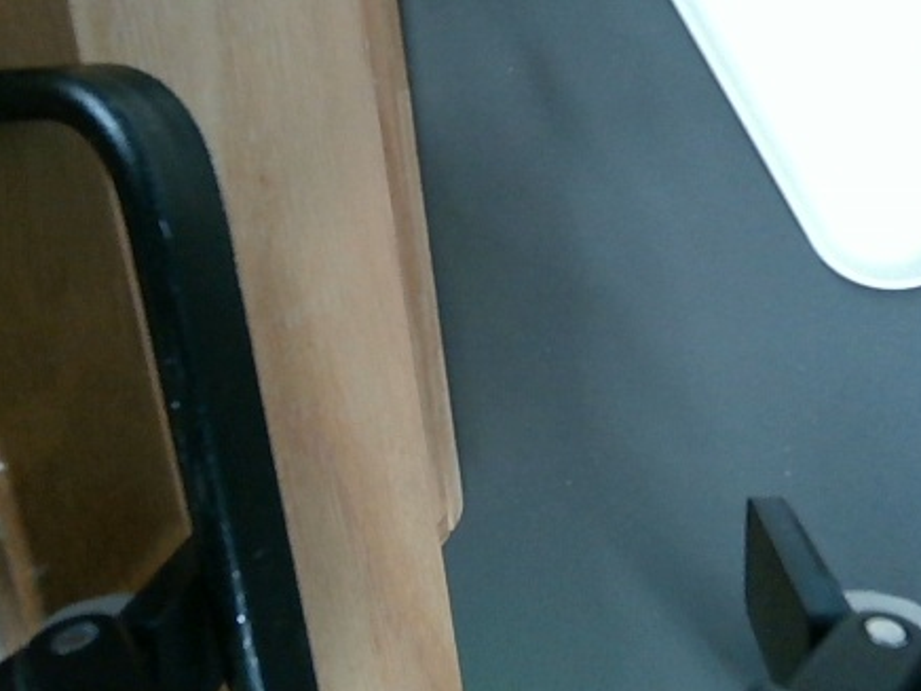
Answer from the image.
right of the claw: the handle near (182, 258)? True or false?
False.
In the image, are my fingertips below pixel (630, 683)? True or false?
False.
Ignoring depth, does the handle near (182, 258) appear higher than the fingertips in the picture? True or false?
True.
